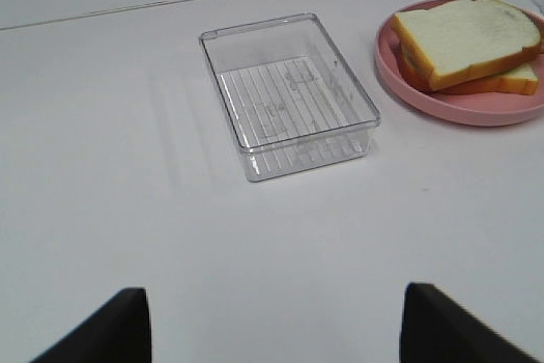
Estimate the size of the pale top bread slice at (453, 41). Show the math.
Actual size ≈ 13.8 cm
Opposite edges: (409, 53), (532, 22)
Size in pixels = √((532 − 409)² + (53 − 22)²) = 127 px
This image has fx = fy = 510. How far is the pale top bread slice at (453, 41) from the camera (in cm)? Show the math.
Depth = focal length × actual size / size in pixels = 510 × 13.8 / 127 = 55.4 cm
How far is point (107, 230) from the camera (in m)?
0.444
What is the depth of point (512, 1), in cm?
67.4
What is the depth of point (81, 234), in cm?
44.1
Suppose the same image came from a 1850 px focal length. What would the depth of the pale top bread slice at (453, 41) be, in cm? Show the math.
Depth = focal length × actual size / size in pixels = 1850 × 13.8 / 127 = 201.0 cm
